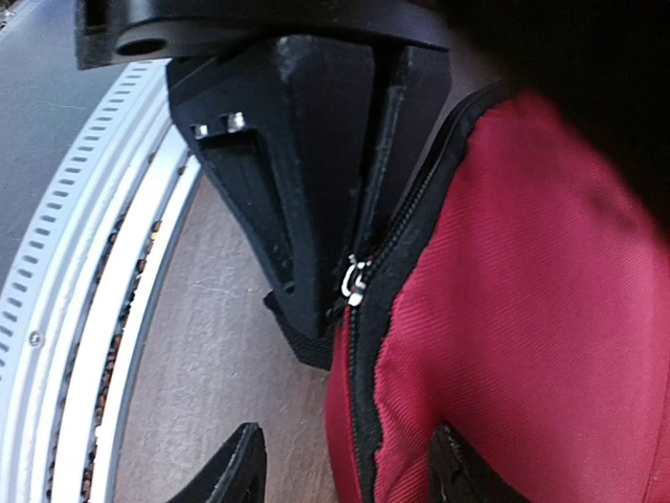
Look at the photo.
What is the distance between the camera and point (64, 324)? Roughly 17.8 centimetres
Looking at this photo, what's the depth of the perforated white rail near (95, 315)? Roughly 18.6 centimetres
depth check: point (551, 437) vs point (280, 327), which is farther Point (280, 327)
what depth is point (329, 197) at Roughly 6.9 centimetres
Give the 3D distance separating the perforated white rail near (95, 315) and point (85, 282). Roughly 2.5 centimetres
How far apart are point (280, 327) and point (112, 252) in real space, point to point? Roughly 12.5 centimetres
